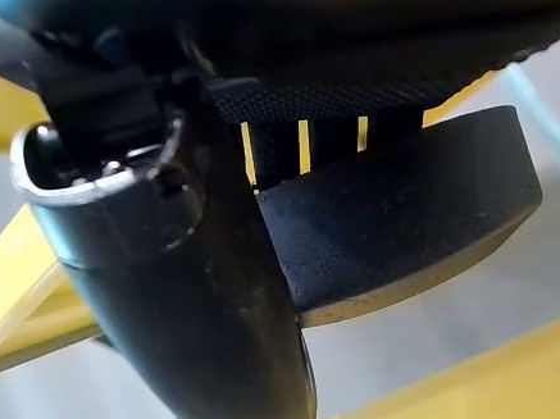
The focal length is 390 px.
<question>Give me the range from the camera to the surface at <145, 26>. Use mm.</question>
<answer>53 millimetres</answer>
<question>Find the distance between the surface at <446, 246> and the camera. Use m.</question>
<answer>0.085 metres</answer>
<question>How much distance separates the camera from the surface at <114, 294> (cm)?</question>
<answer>6.1 centimetres</answer>
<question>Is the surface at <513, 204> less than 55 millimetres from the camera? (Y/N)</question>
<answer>N</answer>
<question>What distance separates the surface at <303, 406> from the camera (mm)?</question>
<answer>86 millimetres</answer>
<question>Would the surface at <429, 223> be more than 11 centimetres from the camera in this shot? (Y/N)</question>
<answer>N</answer>
